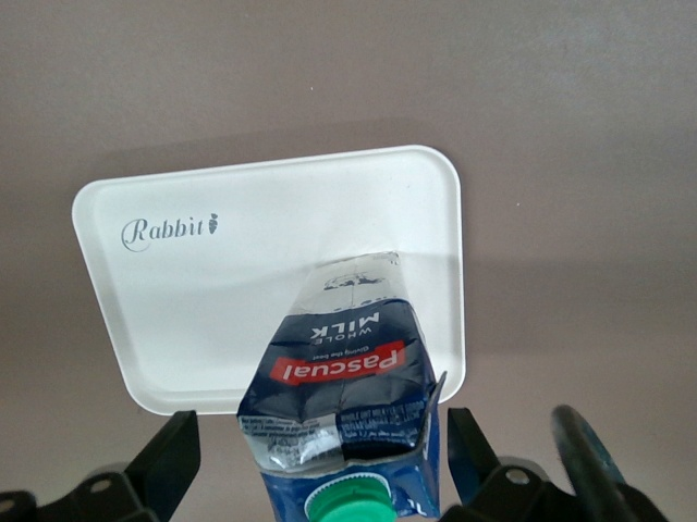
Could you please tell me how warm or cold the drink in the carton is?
I can't tell from a photo.
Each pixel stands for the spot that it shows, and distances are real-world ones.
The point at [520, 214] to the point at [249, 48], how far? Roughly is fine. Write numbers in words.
twenty-three centimetres
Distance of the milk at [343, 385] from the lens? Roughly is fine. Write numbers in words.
sixteen centimetres
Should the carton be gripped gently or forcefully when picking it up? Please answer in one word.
Gently
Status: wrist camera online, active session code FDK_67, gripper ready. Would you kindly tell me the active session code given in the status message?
The active session code is FDK_67.
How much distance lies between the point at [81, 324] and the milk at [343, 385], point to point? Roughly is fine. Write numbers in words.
thirty-three centimetres
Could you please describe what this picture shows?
A blue and white Pascual milk carton with a green cap is in front of a white tray marked "Rabbit" on a plain brownish surface, with dark gripper parts at the bottom edge.
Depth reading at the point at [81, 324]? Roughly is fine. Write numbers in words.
thirty-eight centimetres
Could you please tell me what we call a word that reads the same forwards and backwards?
A palindrome.
